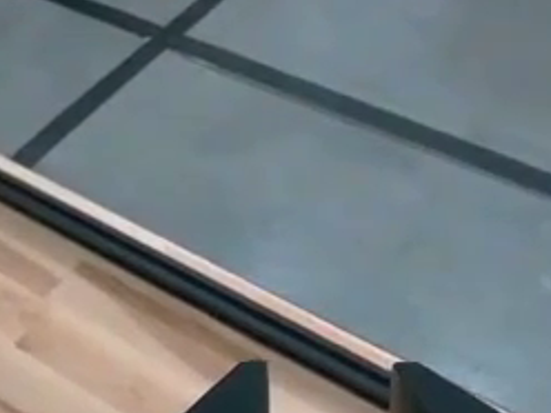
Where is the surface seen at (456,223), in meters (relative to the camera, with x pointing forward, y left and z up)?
(1.760, -0.439, -0.043)

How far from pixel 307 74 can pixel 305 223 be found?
1.860 feet

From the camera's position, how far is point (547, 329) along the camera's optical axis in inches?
61.24

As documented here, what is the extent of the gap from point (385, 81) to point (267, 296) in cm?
165.4

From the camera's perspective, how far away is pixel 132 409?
49.2 centimetres

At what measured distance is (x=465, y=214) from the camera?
1.781 m

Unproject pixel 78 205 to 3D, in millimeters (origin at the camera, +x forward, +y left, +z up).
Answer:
(611, 165, 0)

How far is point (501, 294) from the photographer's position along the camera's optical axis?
162.0 cm

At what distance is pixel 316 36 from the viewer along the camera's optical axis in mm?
2266

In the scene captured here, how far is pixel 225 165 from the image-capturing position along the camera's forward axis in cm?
189.6

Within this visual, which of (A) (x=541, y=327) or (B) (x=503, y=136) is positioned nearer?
(A) (x=541, y=327)

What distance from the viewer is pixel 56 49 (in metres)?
2.246

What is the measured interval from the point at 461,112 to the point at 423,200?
355 mm

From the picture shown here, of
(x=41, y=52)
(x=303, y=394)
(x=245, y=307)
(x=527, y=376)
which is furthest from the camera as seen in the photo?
(x=41, y=52)

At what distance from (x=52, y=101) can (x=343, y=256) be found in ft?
3.194

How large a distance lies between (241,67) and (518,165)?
2.748ft

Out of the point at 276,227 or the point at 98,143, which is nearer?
the point at 276,227

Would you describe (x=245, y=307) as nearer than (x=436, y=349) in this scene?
Yes

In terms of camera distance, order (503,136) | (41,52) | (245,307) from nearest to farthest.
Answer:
(245,307)
(503,136)
(41,52)

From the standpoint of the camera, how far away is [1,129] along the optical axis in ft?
6.598

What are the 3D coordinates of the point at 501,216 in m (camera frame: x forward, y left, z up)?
(1.775, -0.551, -0.027)

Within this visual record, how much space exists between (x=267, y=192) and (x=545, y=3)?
3.921 feet

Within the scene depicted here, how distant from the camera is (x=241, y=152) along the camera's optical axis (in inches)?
76.11
